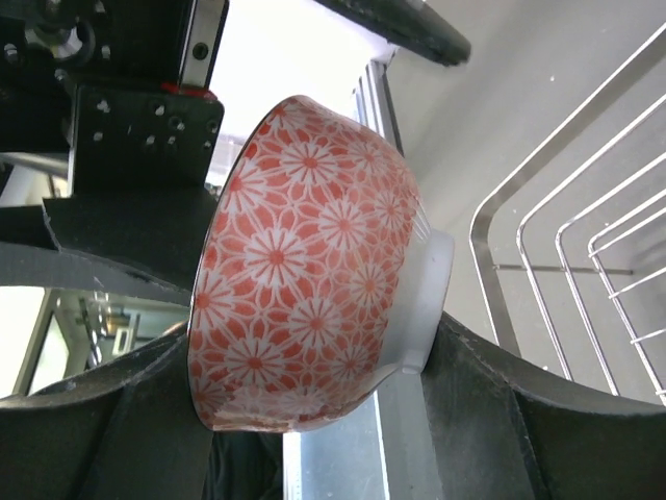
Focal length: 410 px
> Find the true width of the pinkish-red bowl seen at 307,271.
Looks like 6.4 cm.
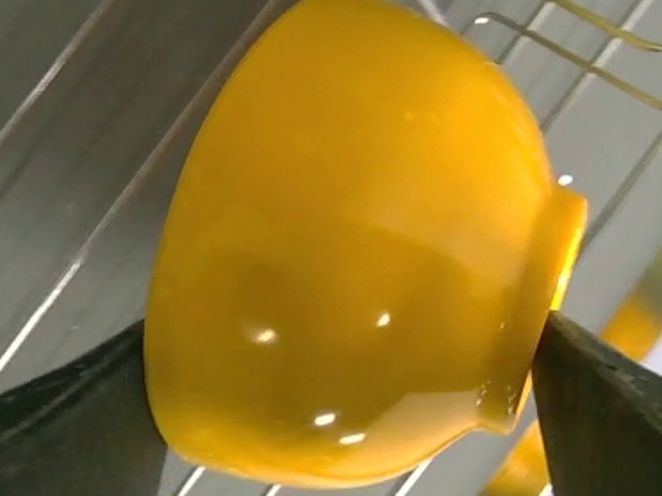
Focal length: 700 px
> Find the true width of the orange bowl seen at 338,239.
Looks like 6.6 cm.
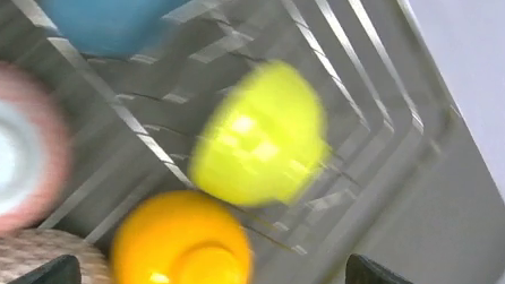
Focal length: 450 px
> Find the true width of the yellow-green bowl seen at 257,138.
Looks like 10.2 cm.
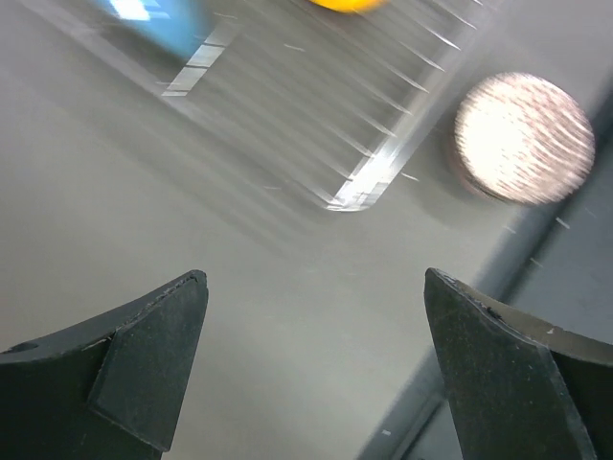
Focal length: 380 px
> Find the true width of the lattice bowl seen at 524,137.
Looks like 12.1 cm.
